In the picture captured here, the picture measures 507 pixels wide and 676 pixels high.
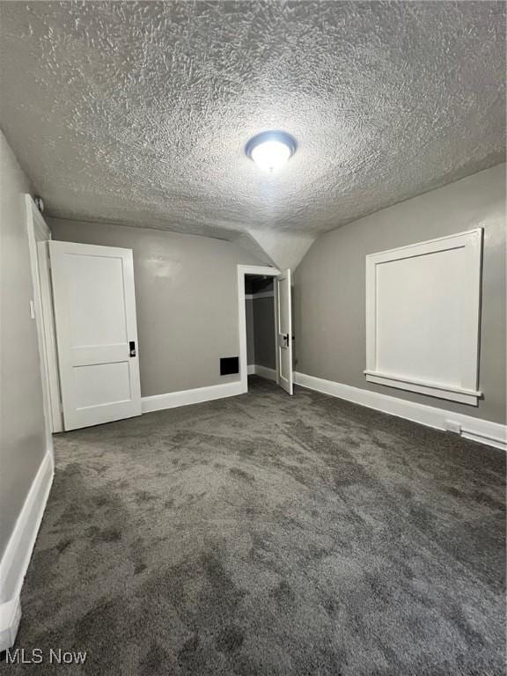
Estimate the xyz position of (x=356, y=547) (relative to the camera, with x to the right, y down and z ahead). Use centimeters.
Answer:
(55, 113, 146)

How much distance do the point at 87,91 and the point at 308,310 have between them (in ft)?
11.9

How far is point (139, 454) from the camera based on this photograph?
2.51m

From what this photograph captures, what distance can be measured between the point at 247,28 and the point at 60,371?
3.29m

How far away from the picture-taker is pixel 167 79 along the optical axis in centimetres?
133

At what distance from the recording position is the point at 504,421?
2369 mm

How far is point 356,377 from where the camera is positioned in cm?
373

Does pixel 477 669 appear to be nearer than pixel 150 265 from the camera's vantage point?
Yes

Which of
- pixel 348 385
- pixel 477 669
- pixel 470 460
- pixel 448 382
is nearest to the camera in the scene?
pixel 477 669

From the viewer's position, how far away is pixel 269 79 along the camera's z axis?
1.35 metres

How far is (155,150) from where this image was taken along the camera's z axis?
1.91m

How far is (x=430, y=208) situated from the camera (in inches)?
109

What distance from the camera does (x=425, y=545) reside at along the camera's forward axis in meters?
1.46

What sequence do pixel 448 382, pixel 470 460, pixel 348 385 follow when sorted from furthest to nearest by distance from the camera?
pixel 348 385 > pixel 448 382 > pixel 470 460

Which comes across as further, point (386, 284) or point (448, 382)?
point (386, 284)

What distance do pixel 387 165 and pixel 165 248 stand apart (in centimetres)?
277

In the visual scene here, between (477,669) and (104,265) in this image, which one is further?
(104,265)

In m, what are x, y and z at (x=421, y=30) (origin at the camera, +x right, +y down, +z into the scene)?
(0.71, -1.30, 1.14)

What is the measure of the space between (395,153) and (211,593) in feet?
9.75

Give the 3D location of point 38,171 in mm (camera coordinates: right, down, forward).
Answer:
(-1694, -1313, 2123)

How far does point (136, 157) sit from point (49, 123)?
1.72ft

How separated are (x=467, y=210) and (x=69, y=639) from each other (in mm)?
3884

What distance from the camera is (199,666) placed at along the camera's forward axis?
3.19 feet
